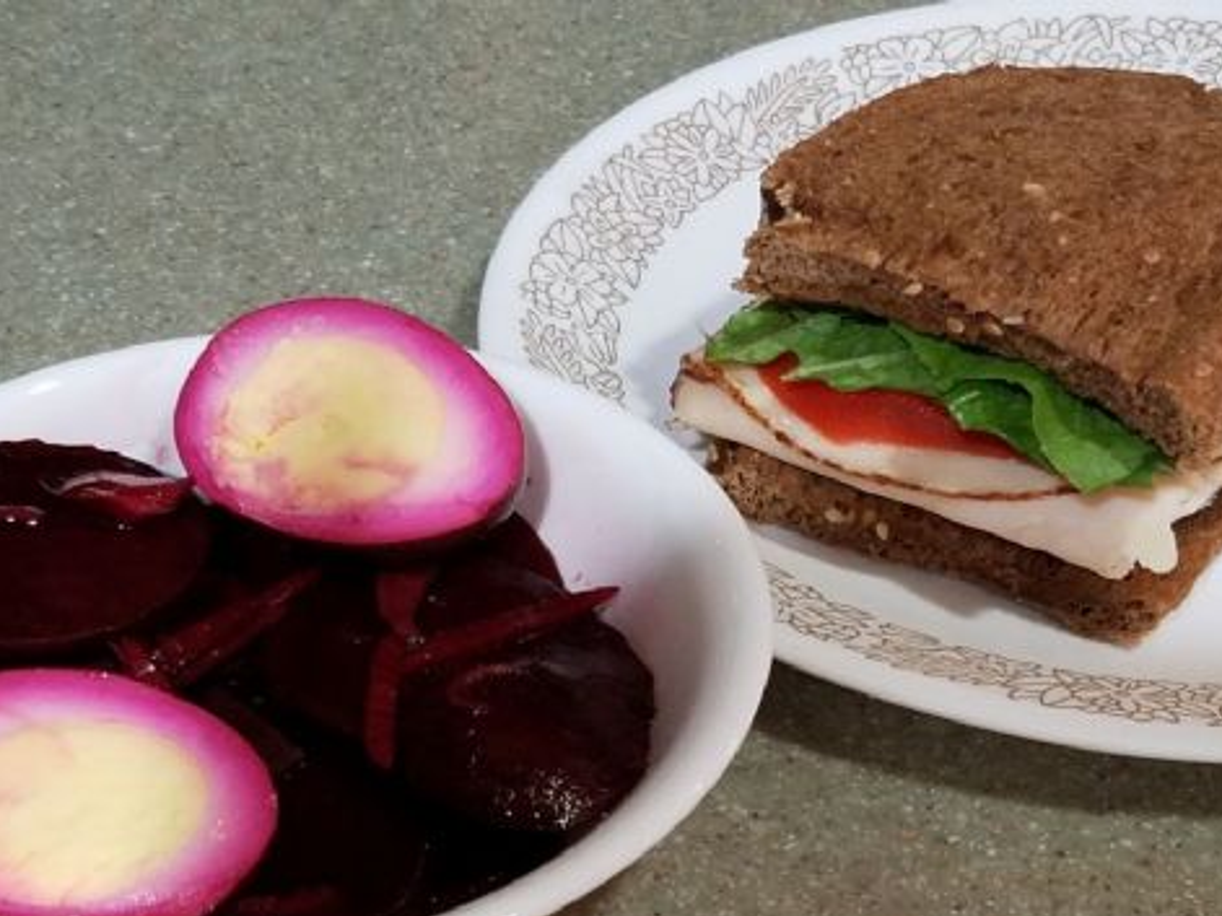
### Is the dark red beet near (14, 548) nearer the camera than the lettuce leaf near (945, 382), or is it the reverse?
the dark red beet

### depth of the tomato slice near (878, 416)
45.6cm

